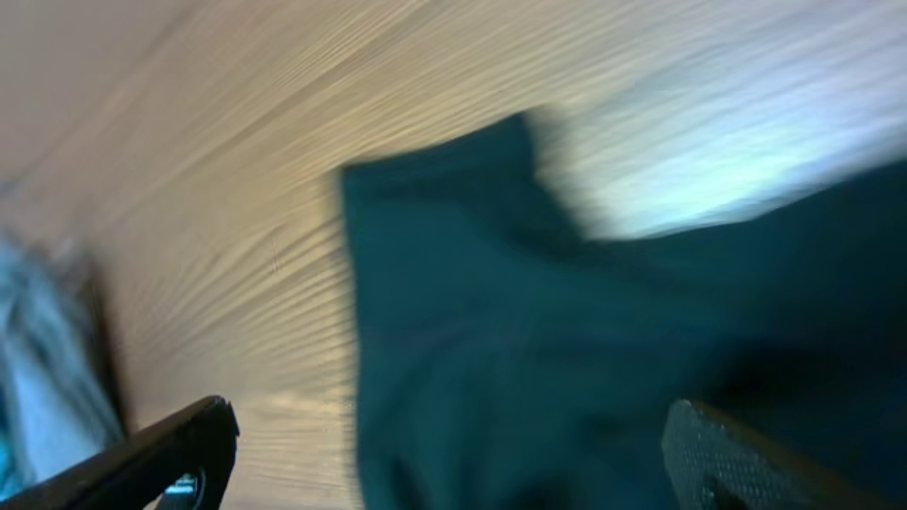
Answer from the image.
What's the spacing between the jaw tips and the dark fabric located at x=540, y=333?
128 millimeters.
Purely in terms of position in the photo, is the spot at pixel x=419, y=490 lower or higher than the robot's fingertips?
Lower.
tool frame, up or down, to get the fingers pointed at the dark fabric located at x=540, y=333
Down.
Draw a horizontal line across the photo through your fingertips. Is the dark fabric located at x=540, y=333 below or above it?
Above.
